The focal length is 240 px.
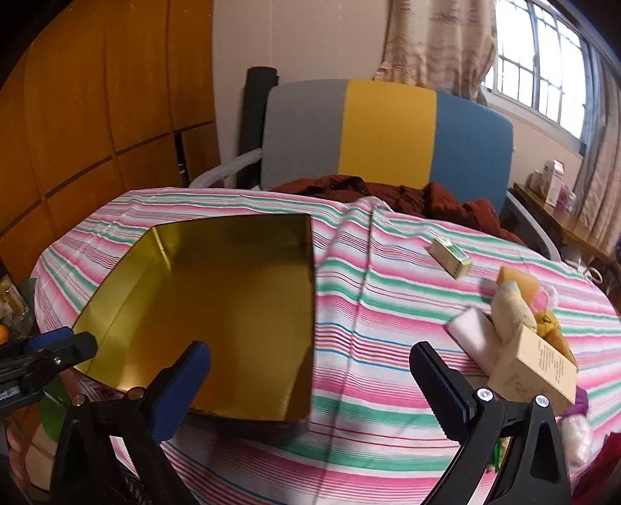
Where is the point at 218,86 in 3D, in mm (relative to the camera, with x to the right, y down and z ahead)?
(-578, -1173, 1093)

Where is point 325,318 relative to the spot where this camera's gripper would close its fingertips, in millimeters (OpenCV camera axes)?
(16, 13, 121)

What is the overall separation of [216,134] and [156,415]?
166.5cm

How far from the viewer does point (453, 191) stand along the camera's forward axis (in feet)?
2.627

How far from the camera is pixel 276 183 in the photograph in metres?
1.066

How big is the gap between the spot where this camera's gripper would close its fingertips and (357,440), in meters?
0.108

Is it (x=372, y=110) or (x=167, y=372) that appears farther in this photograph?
(x=372, y=110)

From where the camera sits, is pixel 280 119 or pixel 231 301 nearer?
pixel 231 301

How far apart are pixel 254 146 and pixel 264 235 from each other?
37.89 inches

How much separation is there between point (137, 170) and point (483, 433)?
128.1 centimetres

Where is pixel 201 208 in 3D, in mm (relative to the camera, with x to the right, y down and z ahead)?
(-247, -144, 495)

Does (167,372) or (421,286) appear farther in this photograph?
(421,286)

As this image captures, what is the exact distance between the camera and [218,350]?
0.226m

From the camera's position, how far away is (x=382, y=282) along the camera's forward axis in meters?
0.303

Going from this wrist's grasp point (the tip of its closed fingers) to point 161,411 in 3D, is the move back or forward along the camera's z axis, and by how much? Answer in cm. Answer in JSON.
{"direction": "back", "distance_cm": 7.1}

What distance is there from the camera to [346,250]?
1.129 feet

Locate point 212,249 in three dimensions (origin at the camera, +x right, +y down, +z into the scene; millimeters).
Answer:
(-157, -35, 362)

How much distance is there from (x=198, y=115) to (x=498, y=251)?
1545 millimetres

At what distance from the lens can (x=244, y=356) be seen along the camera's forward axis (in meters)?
0.222

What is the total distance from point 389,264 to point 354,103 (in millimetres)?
825

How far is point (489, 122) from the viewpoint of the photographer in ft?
2.060

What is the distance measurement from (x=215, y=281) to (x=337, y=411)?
0.225 meters

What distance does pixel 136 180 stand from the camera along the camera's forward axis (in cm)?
84.2

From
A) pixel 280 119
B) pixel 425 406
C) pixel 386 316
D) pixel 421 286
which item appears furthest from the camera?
pixel 280 119

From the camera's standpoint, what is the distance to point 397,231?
401 millimetres

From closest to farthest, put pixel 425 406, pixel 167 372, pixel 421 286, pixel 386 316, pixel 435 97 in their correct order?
1. pixel 167 372
2. pixel 425 406
3. pixel 386 316
4. pixel 421 286
5. pixel 435 97

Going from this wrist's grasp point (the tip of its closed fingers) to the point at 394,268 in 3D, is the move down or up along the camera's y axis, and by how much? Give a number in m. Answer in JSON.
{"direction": "up", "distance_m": 0.041}
